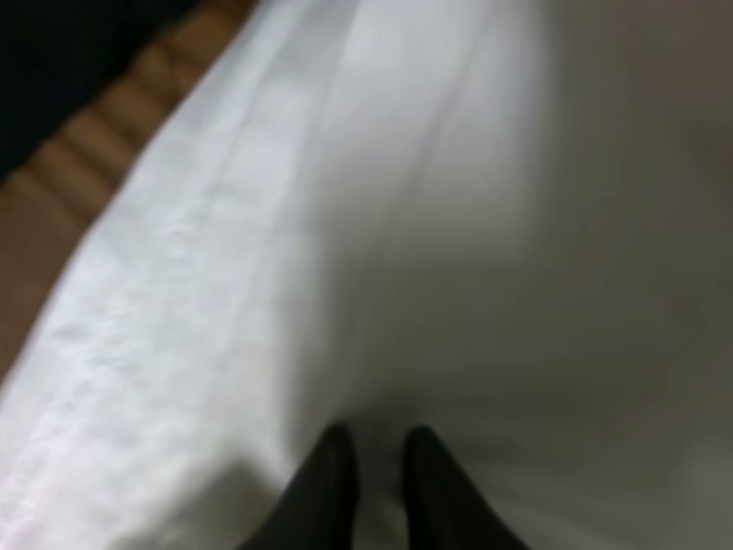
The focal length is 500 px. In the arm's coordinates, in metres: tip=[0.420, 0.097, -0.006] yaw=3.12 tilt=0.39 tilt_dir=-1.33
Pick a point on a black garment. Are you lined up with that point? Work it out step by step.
Black garment: pixel (0, 61)
Where the gripper would land: (376, 443)
Offset right in the image ≈ -0.069 m
Offset up in the image ≈ 0.073 m
Image right, in the arm's axes = (cos(yaw), sin(yaw)) = (cos(3.12), sin(3.12)) = (-1.000, 0.022)
Image up, in the arm's axes = (-sin(yaw), cos(yaw)) = (-0.022, -1.000)
Move = offset right × image right + offset up × image up = -0.069 × (-1.000, 0.022) + 0.073 × (-0.022, -1.000) = (0.067, -0.075) m
New position = tip + move = (0.420, 0.097) + (0.067, -0.075) = (0.487, 0.022) m
Length of the move = √(0.067² + (-0.075)²) = 0.101 m
Lined up (within 0.02 m)? 0.101 ≥ 0.02, so no
